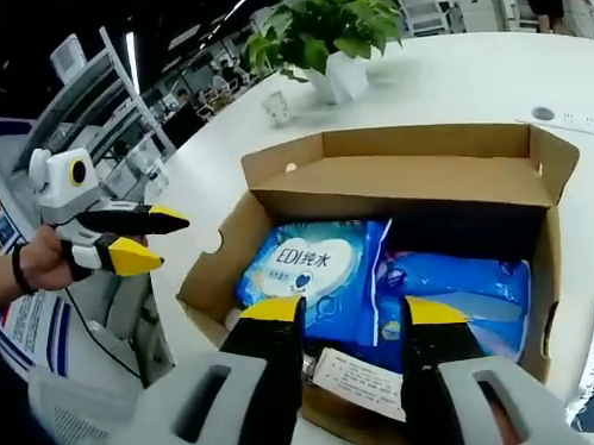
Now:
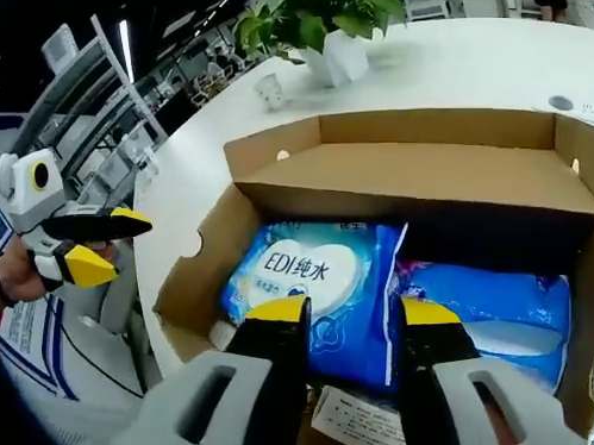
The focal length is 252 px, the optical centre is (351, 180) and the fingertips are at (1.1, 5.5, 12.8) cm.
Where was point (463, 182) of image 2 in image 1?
[438, 186]
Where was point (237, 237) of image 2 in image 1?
[252, 237]
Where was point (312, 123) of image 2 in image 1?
[316, 139]
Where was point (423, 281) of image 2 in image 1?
[405, 265]
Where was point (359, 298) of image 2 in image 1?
[353, 279]
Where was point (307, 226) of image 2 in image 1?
[312, 226]
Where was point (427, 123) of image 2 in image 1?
[417, 137]
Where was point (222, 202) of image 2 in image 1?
[239, 207]
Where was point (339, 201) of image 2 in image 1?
[339, 204]
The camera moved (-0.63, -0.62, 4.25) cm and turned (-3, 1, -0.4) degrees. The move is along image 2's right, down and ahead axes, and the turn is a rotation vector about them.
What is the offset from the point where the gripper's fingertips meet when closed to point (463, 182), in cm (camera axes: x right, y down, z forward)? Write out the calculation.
Match in image 1: (438, 186)
Lens distortion: too large to triangulate
Depth ≈ 14.7 cm
Right of the camera ≈ 7.0 cm
Down from the camera ≈ 0.1 cm
Offset = (right, down, depth) − fingertips = (7.0, 0.1, 14.7) − (1.1, 5.5, 12.8) = (5.9, -5.4, 1.9) cm
Between the fingers? no
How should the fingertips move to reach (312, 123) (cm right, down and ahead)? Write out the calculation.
Match in image 1: (316, 139)
Lens distortion: small
Without the rotation = (316, 139) rotated by (3, -1, 0.4) degrees = (311, 125)
Disparity in y = 125 − 123 = 2 px, too small to triangulate
Depth ≈ 32.9 cm
Right of the camera ≈ -5.2 cm
Down from the camera ≈ -7.7 cm
Offset = (right, down, depth) − fingertips = (-5.2, -7.7, 32.9) − (1.1, 5.5, 12.8) = (-6.3, -13.2, 20.1) cm
Between the fingers? no
